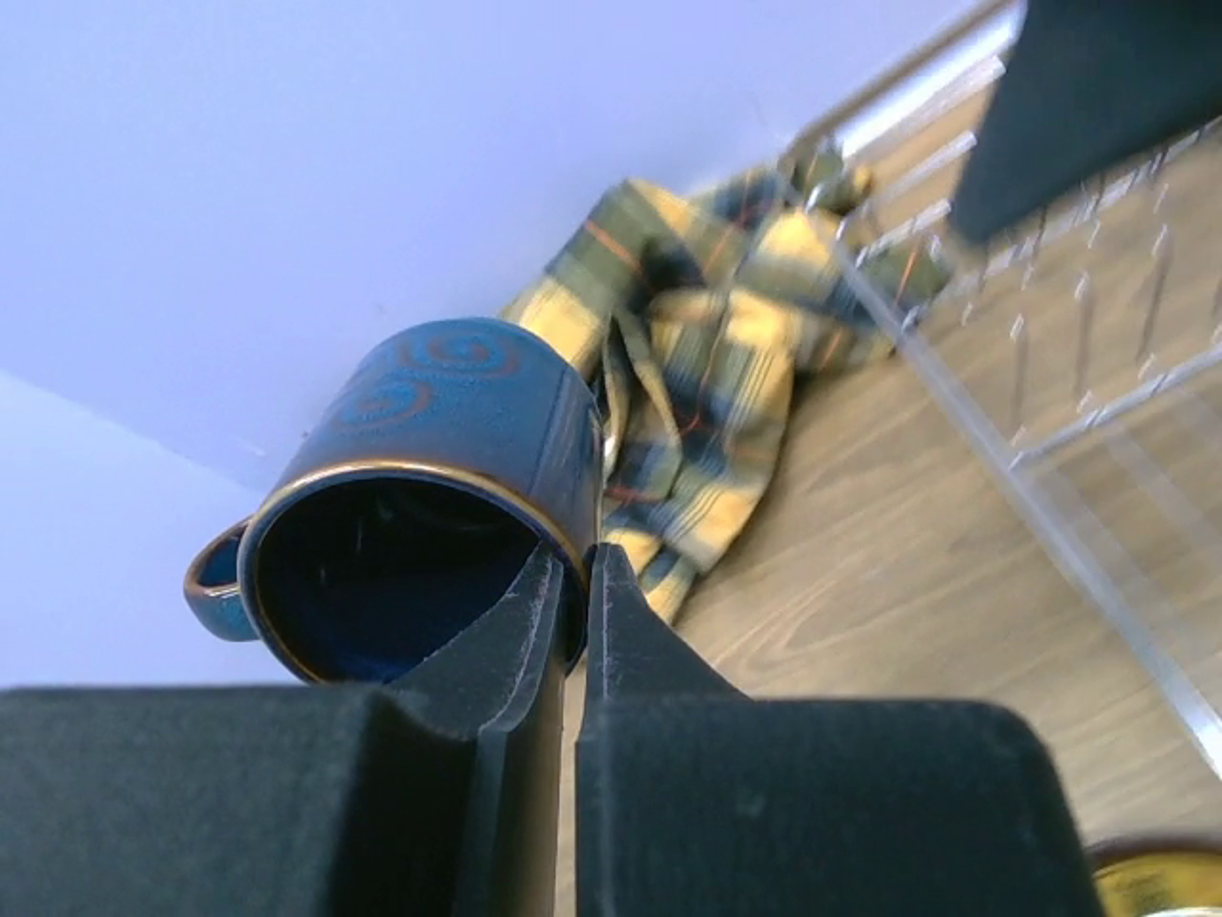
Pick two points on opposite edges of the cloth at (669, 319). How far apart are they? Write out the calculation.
Physical size: about 16.9 cm
Edge pixels: (569, 240), (787, 414)
Size in pixels = sqrt((787 - 569)^2 + (414 - 240)^2) = 279 px
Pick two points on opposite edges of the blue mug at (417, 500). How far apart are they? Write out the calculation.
Physical size: about 6.2 cm
Edge pixels: (264, 500), (598, 500)
Size in pixels = 598 - 264 = 334 px
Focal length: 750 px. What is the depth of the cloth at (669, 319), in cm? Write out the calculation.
Depth = focal length * physical size / size in pixels = 750 * 16.9 / 279 = 45.4 cm
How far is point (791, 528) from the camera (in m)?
0.43
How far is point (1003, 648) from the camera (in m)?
0.34
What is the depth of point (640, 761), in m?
0.03
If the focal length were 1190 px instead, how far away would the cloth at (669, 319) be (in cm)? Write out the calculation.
Depth = focal length * physical size / size in pixels = 1190 * 16.9 / 279 = 72.1 cm
